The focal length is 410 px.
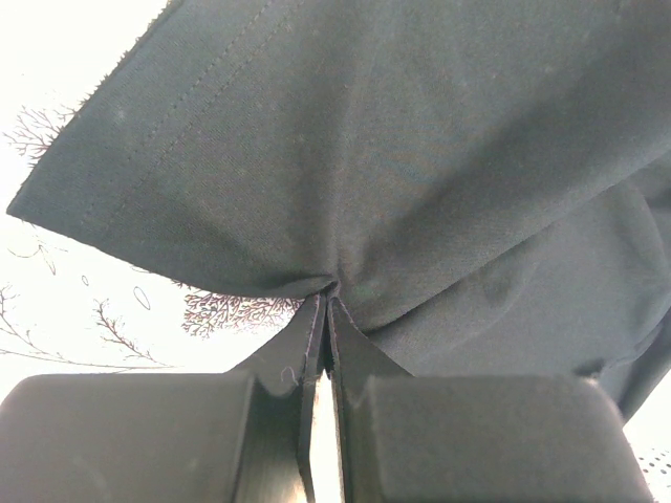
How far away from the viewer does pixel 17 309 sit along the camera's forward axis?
0.107 m

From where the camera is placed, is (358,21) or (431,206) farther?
(431,206)

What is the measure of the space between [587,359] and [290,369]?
0.314m

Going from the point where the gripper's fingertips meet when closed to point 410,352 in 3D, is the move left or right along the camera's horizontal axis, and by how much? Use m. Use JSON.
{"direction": "right", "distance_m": 0.039}

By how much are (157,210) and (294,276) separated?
0.161 feet

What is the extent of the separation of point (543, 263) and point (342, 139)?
0.480 ft

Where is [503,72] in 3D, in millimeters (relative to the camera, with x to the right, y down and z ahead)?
(64, -66, 147)

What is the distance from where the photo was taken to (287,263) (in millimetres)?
136

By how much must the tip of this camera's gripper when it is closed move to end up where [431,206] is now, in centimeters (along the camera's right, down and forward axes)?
(4.1, -3.7, 0.8)

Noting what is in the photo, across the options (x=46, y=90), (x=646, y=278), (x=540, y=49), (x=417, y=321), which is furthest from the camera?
(x=646, y=278)

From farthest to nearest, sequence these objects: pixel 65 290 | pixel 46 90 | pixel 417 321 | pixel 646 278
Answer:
pixel 646 278 → pixel 417 321 → pixel 65 290 → pixel 46 90

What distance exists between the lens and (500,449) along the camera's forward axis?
0.030 m

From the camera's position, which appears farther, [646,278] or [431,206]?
[646,278]

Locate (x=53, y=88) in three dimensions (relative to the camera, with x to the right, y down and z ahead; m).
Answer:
(-0.061, -0.037, 0.091)

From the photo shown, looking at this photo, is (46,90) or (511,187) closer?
(46,90)

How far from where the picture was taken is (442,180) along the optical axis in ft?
0.511

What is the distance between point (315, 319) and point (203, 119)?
6.2cm

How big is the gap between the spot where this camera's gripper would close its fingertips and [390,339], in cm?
4.4

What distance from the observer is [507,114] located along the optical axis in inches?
6.14

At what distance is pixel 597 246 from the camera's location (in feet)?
0.773

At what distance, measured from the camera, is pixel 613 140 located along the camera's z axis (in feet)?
0.527

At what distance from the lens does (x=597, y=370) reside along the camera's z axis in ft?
1.086

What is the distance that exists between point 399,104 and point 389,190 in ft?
0.096

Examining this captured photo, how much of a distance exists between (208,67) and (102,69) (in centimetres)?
2.4

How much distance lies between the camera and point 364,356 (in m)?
0.089

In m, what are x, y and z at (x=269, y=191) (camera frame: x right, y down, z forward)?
(-0.017, -0.019, 0.125)

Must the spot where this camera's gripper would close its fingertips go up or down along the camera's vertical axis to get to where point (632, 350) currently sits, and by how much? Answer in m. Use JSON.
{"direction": "down", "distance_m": 0.063}
